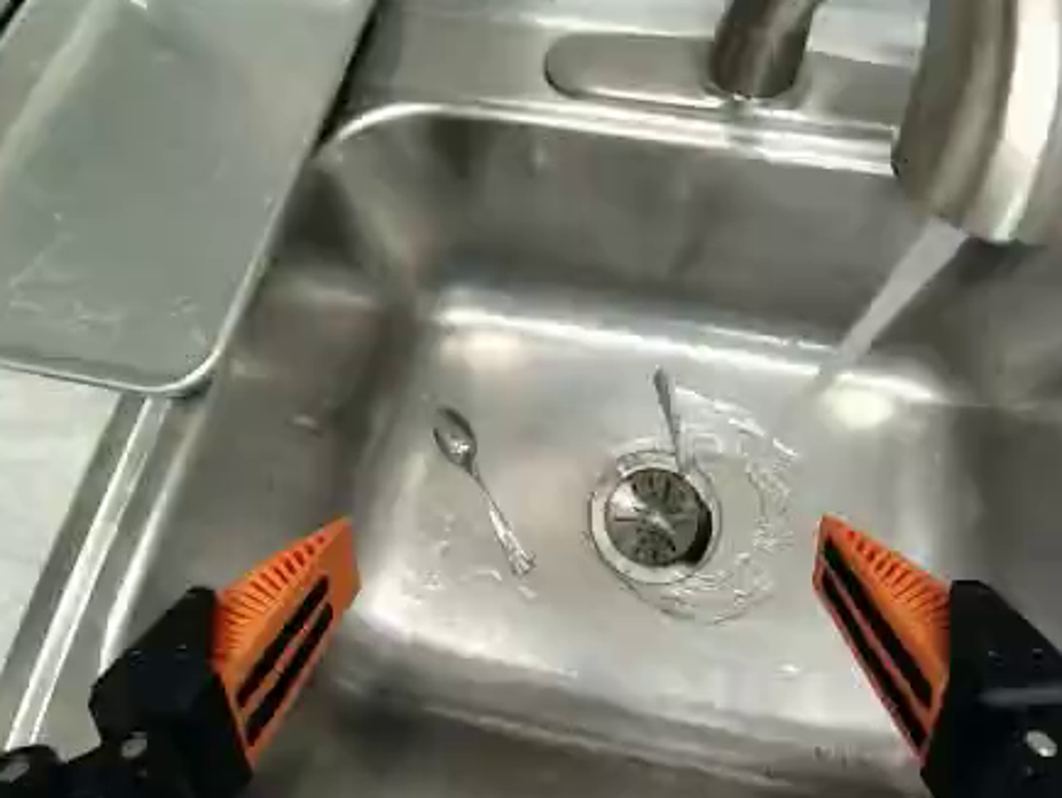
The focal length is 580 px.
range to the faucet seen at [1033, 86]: 14 cm
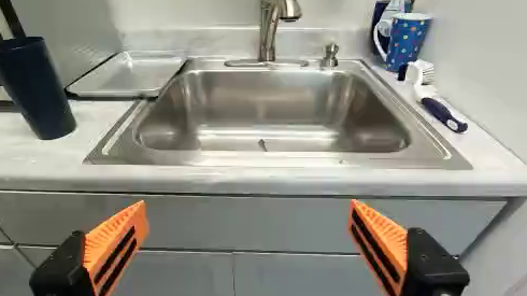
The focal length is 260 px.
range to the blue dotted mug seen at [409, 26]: 63 cm
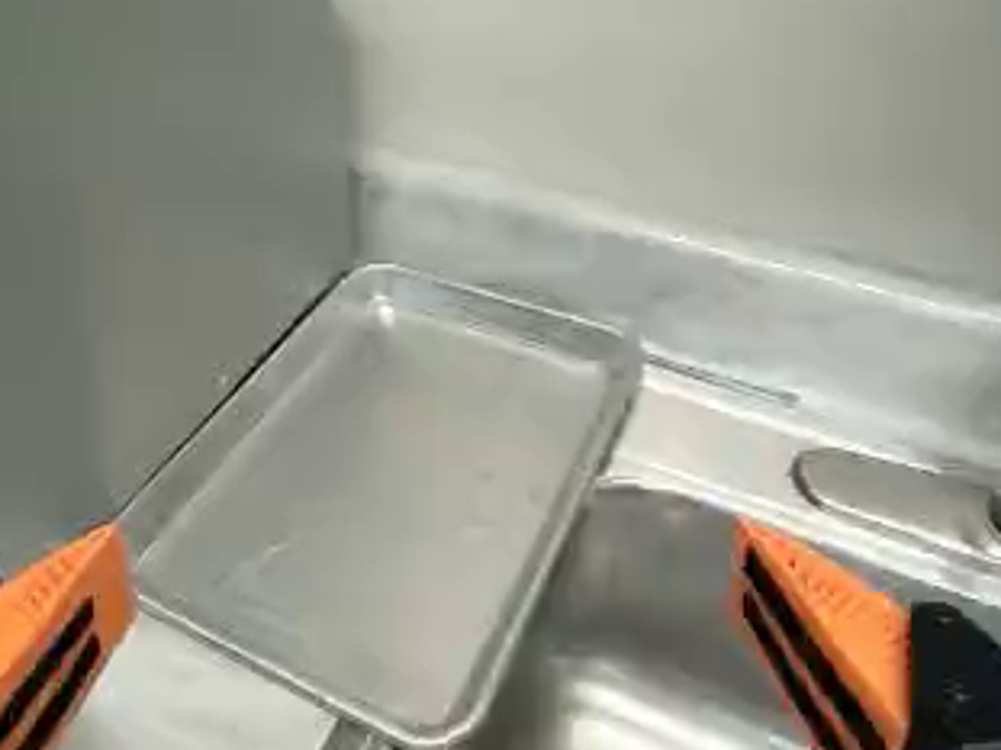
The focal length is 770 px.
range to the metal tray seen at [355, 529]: 46 cm
